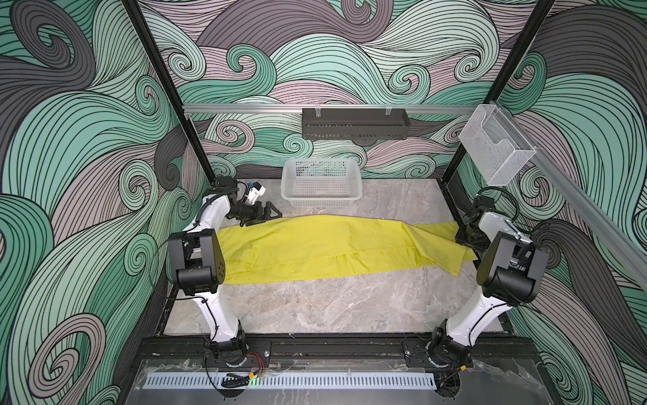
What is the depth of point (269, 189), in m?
1.21
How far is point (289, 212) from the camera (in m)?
1.11
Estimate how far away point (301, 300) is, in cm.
85.9
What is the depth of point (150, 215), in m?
0.82
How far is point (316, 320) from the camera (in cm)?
81.8
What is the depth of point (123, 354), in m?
0.70
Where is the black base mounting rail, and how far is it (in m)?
(152, 350), 0.757 m
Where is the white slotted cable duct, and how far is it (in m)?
(153, 381), 0.711 m
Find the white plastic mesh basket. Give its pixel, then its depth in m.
(308, 183), 1.214 m
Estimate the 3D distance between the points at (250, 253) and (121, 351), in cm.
44.8
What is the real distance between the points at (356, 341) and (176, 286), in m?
0.57
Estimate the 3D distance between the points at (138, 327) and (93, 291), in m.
0.23
